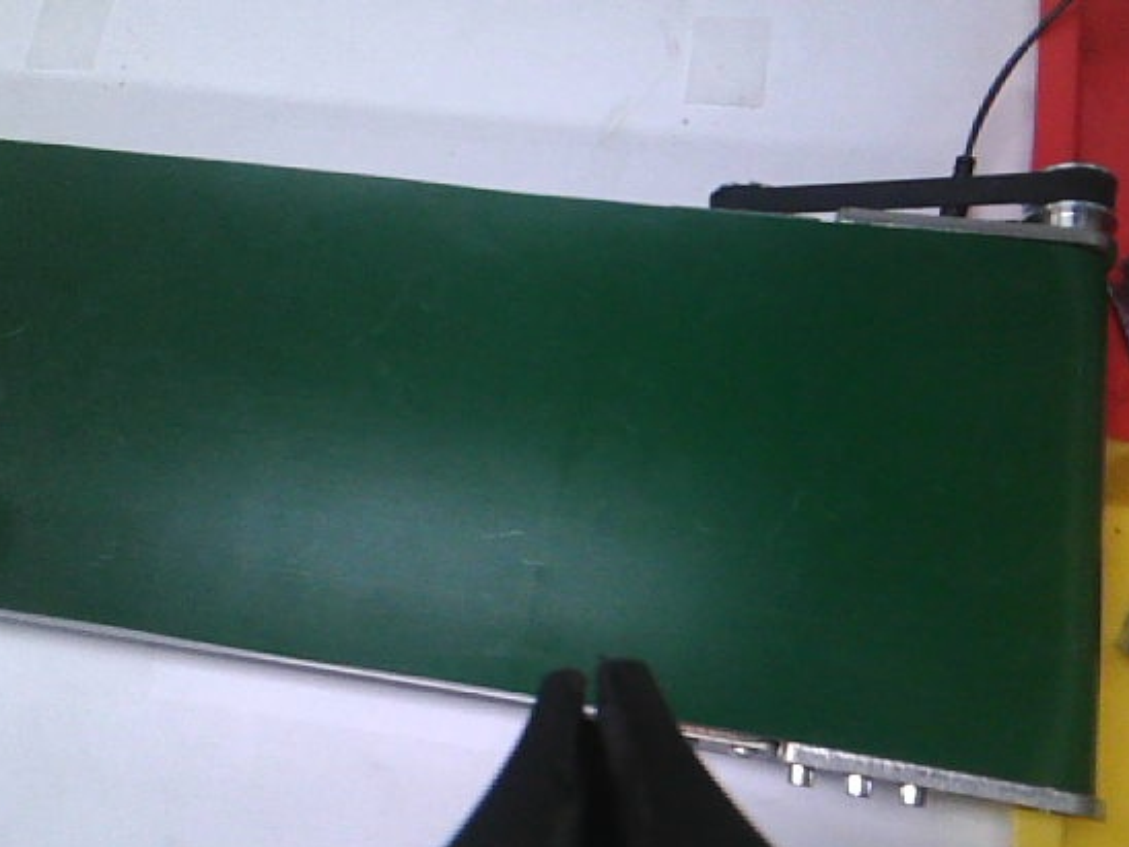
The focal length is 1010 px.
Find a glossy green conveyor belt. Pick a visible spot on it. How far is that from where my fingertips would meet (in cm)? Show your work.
Where the fingertips would meet: pixel (612, 749), depth: about 11.7 cm
Glossy green conveyor belt: pixel (408, 427), depth: about 29.4 cm
Ahead = object depth - fingertip depth = 29.4 - 11.7 = 17.7 cm
Right of the fingertips: about -5.5 cm
Down from the fingertips: about -4.4 cm
Total distance = sqrt(ahead^2 + right^2 + down^2) = sqrt(17.7^2 + (-5.5)^2 + (-4.4)^2) = 19.0 cm
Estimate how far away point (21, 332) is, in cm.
31.7
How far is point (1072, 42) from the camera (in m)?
0.357
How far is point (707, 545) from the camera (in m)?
0.276
